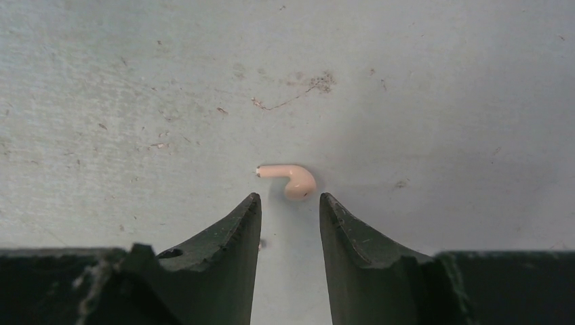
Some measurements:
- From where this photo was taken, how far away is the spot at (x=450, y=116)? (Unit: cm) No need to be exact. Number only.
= 15
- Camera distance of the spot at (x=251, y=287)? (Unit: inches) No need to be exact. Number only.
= 5
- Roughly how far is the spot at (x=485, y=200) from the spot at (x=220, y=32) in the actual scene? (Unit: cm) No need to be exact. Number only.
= 17
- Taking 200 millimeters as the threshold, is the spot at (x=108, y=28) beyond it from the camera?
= No
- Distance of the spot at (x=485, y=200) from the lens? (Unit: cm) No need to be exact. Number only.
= 17
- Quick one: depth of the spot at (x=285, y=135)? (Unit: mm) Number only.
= 152
